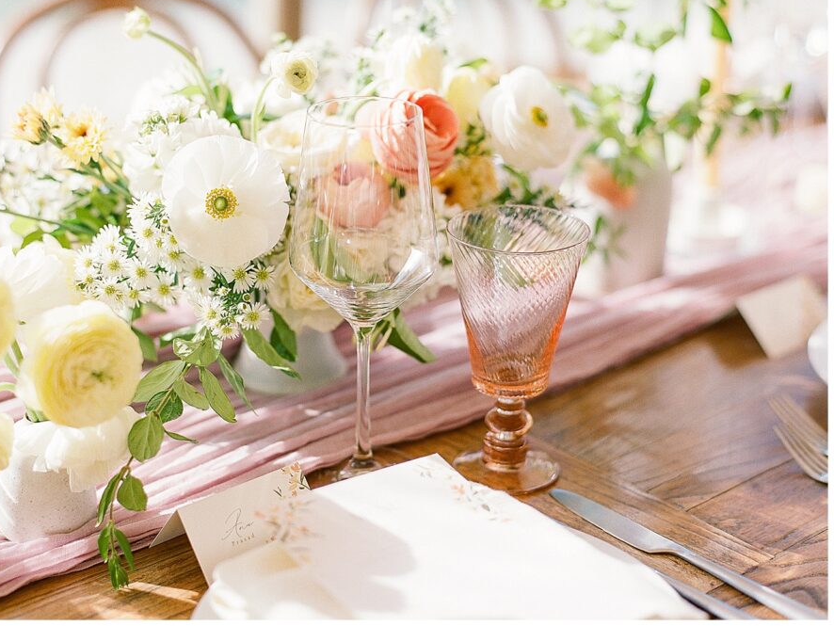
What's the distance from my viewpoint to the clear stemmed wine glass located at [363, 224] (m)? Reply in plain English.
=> It's roughly 0.840 m from the lens.
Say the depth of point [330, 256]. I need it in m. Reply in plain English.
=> Maybe 0.848 m.
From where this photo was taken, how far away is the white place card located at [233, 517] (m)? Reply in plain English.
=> I'd say 0.814 m.
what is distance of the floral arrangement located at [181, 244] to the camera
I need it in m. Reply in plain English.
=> It's roughly 0.852 m from the lens.
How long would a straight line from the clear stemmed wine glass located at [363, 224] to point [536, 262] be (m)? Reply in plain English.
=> Roughly 0.103 m in a straight line.
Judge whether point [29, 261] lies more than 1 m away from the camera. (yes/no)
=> no
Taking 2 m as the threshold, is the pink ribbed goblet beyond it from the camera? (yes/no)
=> no
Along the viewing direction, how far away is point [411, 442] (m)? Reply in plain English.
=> Estimated at 0.974 m.
